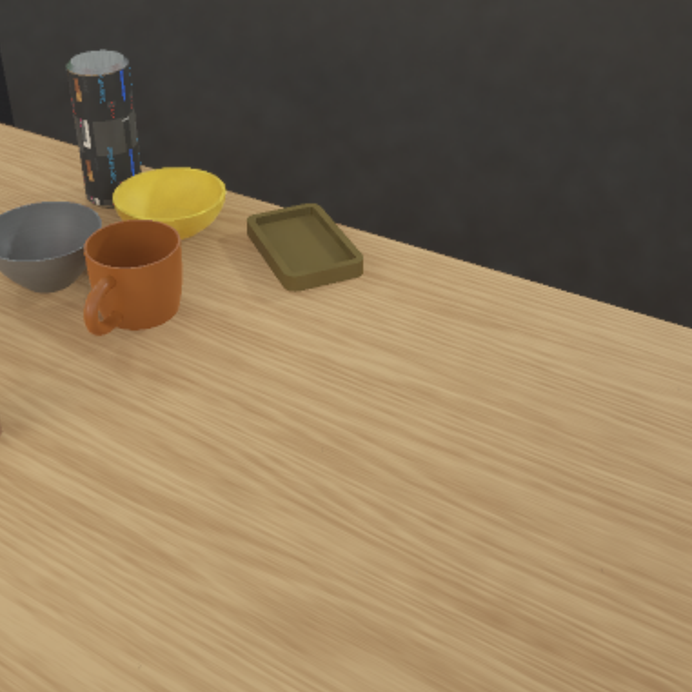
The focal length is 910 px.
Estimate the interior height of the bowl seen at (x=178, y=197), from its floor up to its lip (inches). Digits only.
1.2
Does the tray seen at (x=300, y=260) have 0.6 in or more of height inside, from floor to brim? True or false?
false
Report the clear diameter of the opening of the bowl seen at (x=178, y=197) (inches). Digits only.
3.6
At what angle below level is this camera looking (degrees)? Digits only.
38
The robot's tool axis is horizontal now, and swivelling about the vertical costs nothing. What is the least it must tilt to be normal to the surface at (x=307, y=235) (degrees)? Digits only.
90
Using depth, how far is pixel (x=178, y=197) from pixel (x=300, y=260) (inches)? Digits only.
6.0
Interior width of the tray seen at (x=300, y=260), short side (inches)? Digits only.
2.2
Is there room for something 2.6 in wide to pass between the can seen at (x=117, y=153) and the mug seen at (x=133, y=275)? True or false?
true
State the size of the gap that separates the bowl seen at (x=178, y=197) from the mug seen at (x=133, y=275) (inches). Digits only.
1.6
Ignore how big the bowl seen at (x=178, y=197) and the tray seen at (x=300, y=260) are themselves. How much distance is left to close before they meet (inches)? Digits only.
0.9
